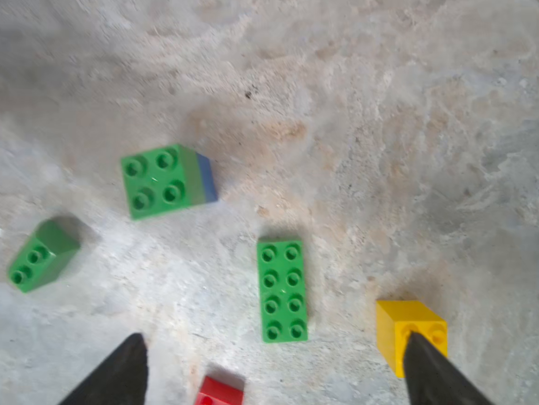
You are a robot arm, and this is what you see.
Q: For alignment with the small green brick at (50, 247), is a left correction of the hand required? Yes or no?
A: yes
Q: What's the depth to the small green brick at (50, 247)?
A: around 21.4 cm
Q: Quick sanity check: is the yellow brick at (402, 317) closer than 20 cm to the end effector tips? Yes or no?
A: yes
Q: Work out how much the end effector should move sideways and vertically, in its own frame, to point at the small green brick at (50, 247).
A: 15.2 cm to the left, then 5.3 cm down
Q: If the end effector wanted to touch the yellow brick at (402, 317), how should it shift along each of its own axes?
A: 8.5 cm to the right, then 8.4 cm down, then 8.0 cm forward
